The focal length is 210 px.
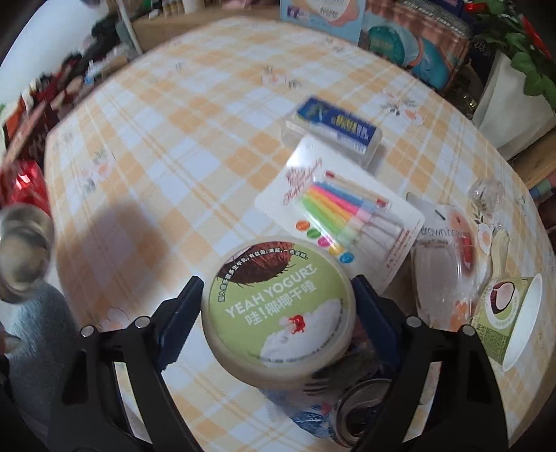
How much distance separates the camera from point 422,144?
189mm

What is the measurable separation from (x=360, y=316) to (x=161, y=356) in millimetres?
91

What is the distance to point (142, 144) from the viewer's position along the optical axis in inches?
7.28

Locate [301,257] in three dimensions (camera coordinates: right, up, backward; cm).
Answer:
(1.2, -1.7, -10.7)

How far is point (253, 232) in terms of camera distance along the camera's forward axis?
0.153 metres

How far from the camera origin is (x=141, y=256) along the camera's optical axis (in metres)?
0.145

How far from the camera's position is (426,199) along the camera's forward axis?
165 millimetres

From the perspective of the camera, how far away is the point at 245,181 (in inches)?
6.60

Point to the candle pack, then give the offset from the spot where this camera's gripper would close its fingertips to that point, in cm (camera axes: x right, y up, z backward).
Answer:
(337, 212), offset (3.8, 4.3, -1.1)

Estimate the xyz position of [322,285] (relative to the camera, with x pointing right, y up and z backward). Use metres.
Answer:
(0.021, -0.030, -0.098)

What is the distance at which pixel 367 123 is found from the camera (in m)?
0.158

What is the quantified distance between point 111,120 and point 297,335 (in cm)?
33.4

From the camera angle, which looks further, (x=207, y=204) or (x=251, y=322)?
(x=207, y=204)

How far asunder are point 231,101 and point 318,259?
0.194 m

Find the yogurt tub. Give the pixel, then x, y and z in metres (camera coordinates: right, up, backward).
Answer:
(278, 306), at (0.000, -0.037, -0.091)

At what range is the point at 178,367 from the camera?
117 mm

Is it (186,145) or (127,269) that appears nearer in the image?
(127,269)

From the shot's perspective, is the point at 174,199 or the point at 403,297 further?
the point at 174,199

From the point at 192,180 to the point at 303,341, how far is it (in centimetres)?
14.8
